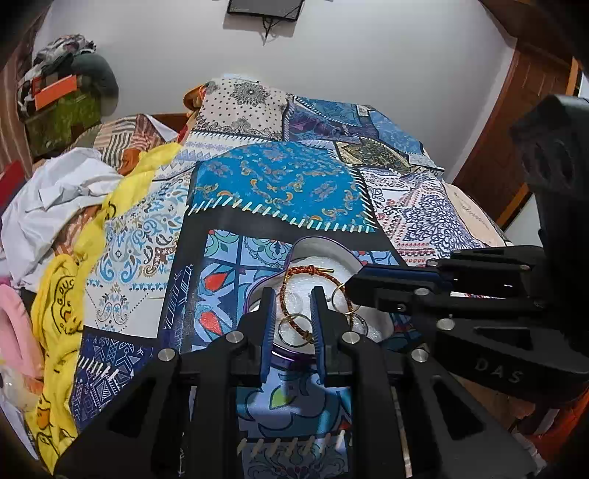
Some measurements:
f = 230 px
the heart-shaped purple box seen at (295, 249) camera depth = 17 cm
the patchwork bedspread seen at (280, 184) camera depth = 27 cm
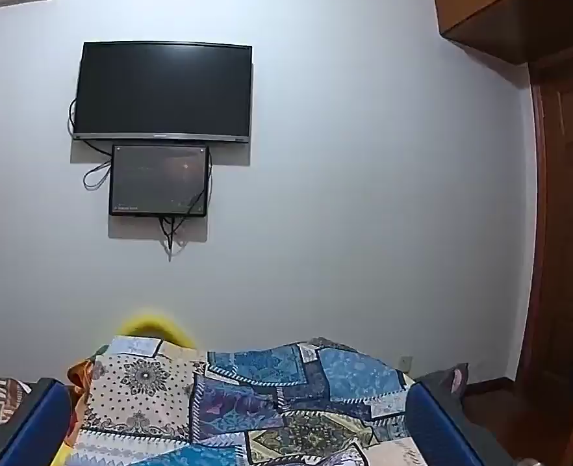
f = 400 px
the surface at (336, 30) camera depth = 180 cm
the surface at (187, 171) camera depth = 155 cm
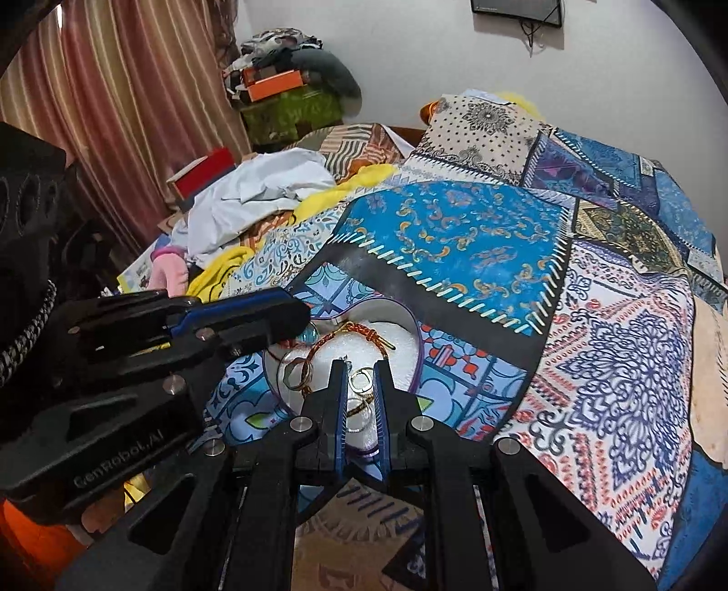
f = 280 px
the surface at (237, 112) camera depth = 132 cm
the surface at (473, 388) camera depth = 17 cm
